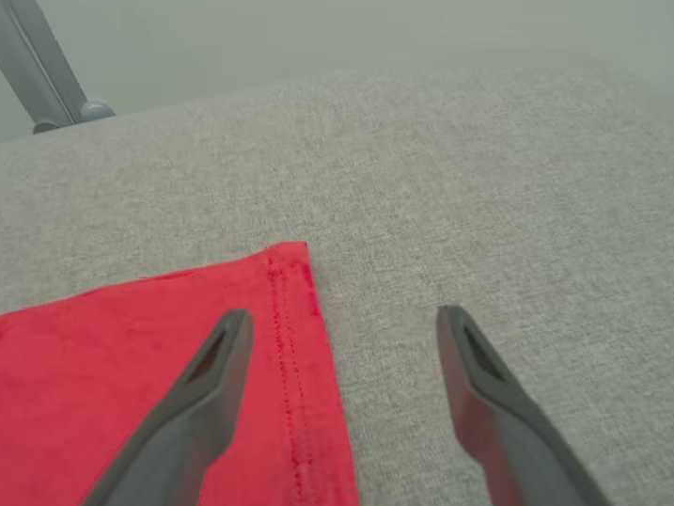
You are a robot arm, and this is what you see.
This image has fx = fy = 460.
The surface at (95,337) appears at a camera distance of 17.0 centimeters.
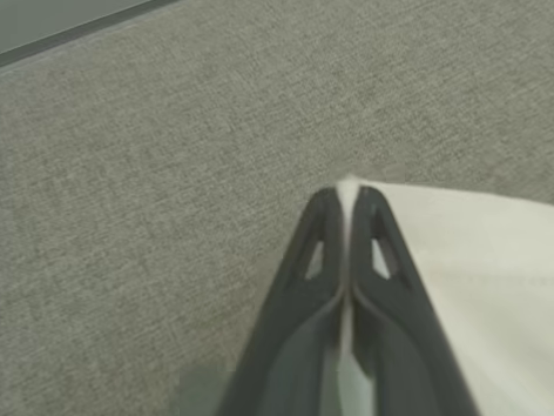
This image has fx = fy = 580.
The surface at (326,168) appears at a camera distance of 16.7 centimeters.
